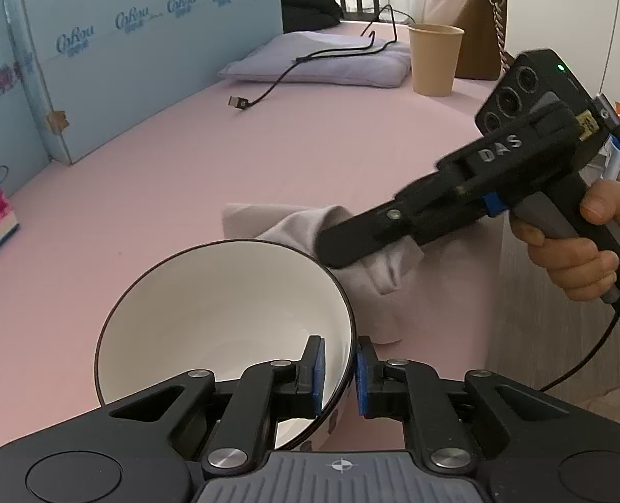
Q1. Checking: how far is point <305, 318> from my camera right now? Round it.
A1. Roughly 16 centimetres.

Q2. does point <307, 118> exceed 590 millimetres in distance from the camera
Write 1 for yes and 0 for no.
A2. 0

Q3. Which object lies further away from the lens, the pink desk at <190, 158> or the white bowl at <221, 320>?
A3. The pink desk.

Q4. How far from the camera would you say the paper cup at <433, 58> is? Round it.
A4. Roughly 43 centimetres.

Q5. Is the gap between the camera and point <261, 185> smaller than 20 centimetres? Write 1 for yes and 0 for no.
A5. 0

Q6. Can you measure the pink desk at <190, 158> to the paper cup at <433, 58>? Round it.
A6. Roughly 33 centimetres.

